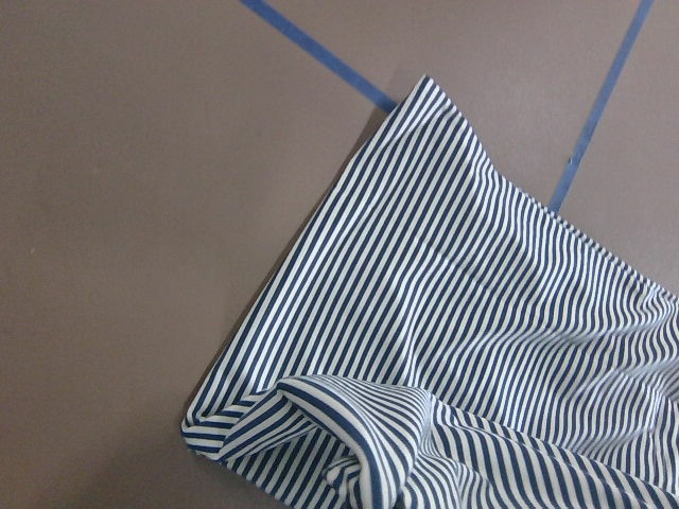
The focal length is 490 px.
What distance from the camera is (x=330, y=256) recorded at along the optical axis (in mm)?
298

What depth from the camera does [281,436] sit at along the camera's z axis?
0.27 metres

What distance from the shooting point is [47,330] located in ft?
0.84

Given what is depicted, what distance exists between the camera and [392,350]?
300 millimetres

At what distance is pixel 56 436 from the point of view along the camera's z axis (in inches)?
9.99

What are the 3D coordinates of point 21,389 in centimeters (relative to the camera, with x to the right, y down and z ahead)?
(-16.3, 6.8, 25.1)

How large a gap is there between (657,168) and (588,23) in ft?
0.41

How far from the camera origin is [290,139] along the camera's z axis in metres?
0.30

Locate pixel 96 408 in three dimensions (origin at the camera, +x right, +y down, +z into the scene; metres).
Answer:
(-0.129, 0.080, 0.260)

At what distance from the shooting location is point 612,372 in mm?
344

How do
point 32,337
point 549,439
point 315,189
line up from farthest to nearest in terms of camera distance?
point 549,439, point 315,189, point 32,337

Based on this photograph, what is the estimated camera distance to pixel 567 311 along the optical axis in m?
0.34

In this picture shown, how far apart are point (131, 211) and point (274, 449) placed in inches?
6.13

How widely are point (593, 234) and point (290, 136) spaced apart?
0.765 ft

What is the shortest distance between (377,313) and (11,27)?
258mm

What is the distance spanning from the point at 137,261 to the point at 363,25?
8.16 inches

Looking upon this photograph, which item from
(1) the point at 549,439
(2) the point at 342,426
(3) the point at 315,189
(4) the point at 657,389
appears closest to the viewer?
(2) the point at 342,426

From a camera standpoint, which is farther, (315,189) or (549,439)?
(549,439)

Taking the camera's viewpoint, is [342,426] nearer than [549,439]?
Yes

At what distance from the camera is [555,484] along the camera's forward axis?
0.27 meters

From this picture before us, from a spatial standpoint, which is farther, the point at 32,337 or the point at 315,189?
the point at 315,189

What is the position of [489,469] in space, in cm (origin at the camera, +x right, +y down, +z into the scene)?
(8.3, 11.7, 27.2)

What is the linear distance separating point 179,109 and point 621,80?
0.33 meters
